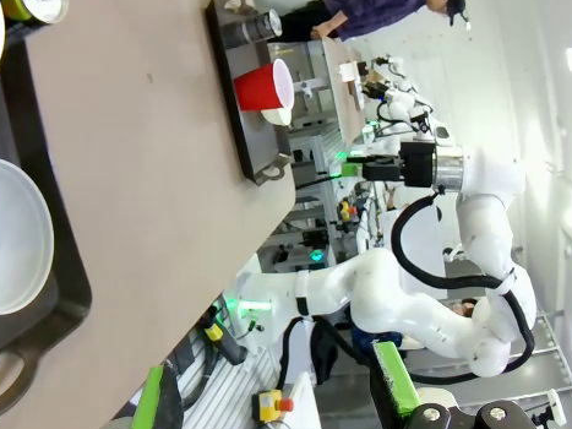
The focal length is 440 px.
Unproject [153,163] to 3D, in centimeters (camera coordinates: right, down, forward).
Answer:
(-20.8, -8.0, 67.8)

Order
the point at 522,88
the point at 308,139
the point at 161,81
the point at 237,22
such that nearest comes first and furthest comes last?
the point at 161,81 → the point at 237,22 → the point at 308,139 → the point at 522,88

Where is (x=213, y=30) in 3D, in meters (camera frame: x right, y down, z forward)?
(-0.151, -0.398, 0.894)

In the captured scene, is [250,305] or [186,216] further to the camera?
[250,305]

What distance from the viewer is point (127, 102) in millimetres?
613

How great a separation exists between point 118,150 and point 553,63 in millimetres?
4062

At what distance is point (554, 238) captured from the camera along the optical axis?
3.81 m

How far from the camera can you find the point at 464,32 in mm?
4239

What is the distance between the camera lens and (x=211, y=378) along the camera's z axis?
3.295 ft

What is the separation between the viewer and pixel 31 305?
1.254ft

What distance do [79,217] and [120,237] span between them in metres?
0.10

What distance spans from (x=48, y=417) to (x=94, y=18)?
509mm

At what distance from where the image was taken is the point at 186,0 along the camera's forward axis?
2.777ft

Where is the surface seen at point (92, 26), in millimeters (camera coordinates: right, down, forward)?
(-261, -257, 529)

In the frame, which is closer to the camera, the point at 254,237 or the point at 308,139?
the point at 254,237

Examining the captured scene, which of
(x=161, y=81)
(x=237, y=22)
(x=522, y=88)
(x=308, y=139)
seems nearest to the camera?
(x=161, y=81)

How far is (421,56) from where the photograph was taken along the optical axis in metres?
4.42

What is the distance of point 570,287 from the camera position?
3558 millimetres

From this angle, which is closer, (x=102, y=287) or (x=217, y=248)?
(x=102, y=287)

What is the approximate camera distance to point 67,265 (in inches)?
16.19

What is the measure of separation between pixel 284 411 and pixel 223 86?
93.1 centimetres

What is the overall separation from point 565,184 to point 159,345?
400.6 cm

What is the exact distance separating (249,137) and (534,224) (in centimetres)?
420.3
